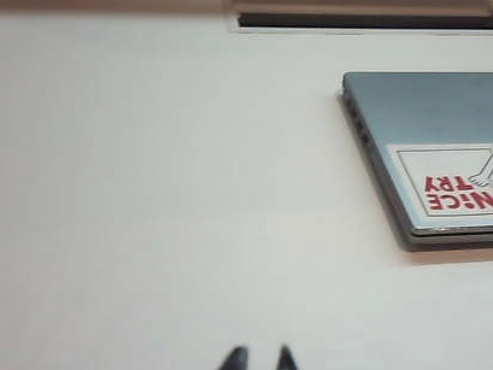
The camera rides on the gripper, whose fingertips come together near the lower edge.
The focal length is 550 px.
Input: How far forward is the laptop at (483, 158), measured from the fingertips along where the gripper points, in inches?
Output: ~12 in.
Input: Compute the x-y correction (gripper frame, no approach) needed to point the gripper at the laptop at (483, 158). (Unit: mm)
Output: Right: 135 mm; down: 131 mm.
